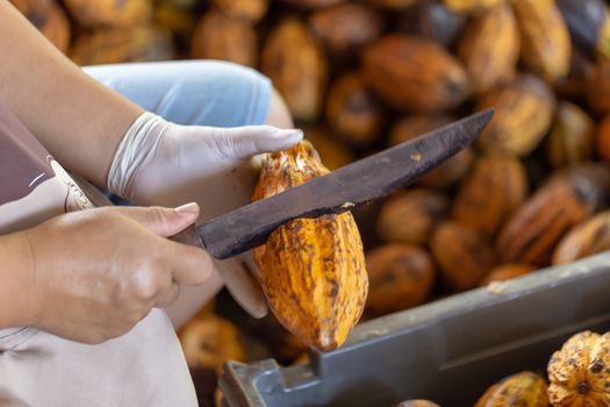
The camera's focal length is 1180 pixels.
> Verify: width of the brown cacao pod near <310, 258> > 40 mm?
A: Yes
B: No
A
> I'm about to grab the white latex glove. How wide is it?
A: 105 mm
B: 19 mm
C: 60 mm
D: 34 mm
A
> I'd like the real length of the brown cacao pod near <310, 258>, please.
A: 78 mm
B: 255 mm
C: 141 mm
C
